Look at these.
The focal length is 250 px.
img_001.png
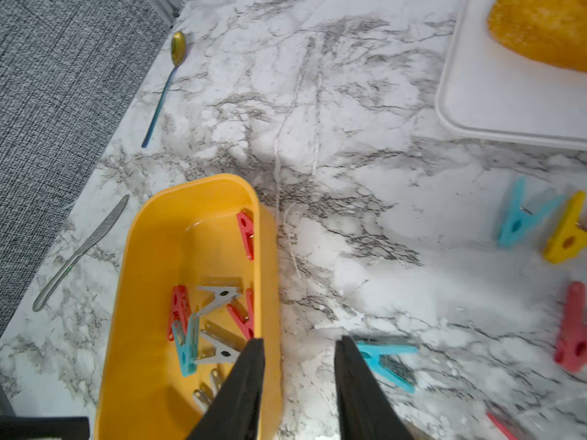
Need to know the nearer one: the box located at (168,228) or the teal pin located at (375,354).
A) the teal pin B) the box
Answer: A
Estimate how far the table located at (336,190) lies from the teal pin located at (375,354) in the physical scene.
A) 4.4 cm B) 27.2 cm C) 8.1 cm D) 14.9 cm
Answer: D
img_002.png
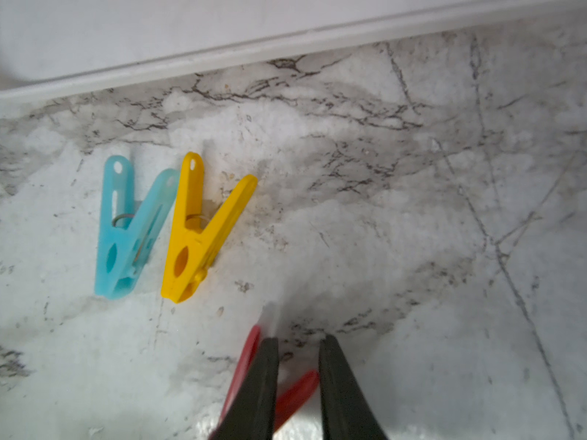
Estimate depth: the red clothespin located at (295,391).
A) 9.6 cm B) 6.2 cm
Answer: A
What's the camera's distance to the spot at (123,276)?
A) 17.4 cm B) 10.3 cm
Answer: B
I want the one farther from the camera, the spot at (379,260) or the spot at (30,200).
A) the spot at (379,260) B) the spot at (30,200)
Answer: B
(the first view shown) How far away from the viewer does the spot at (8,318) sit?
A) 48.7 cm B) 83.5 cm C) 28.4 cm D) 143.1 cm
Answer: A
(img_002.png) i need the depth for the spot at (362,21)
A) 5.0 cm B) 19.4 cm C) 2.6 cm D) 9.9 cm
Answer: D
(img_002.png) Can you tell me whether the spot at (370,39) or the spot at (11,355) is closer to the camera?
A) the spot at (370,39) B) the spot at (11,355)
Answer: A
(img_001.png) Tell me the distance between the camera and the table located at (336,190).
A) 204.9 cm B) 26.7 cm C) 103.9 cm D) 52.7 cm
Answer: B
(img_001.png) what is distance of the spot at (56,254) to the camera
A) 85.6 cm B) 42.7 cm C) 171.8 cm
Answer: B
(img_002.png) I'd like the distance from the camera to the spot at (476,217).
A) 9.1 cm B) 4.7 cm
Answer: A
